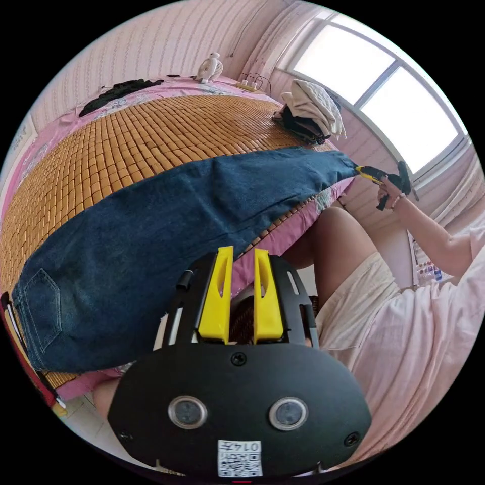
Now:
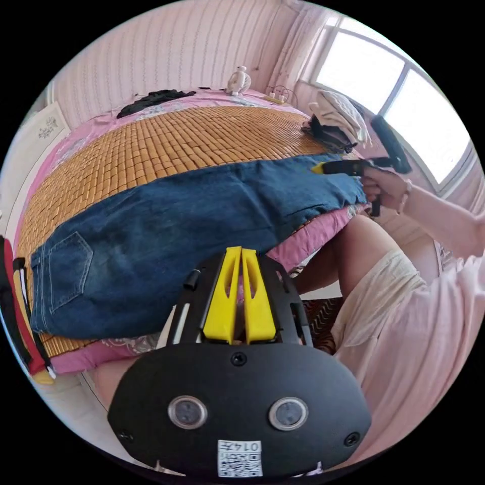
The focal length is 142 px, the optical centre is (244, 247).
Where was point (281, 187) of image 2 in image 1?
[245, 191]
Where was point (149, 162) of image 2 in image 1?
[105, 171]
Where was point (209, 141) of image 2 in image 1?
[169, 139]
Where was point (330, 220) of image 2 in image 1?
[297, 220]
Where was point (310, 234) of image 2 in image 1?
[276, 239]
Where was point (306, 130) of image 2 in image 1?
[277, 120]
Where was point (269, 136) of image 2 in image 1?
[235, 129]
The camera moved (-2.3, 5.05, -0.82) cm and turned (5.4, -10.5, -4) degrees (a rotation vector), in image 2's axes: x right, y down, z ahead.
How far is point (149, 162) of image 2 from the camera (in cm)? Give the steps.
In image 1: (105, 171)
Lens distortion: too large to triangulate
Depth ≈ 30.5 cm
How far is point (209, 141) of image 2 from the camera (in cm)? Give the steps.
In image 1: (169, 139)
Lens distortion: too large to triangulate
Depth ≈ 39.5 cm
